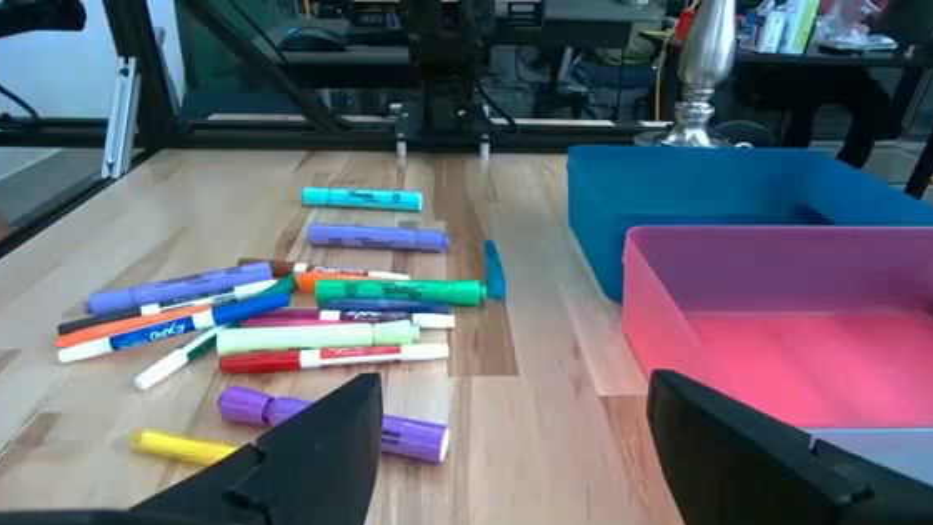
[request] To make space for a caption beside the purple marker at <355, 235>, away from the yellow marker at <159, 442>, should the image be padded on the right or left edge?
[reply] right
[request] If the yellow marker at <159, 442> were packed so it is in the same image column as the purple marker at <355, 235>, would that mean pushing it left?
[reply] no
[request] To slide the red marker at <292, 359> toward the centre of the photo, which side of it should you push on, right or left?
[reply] left
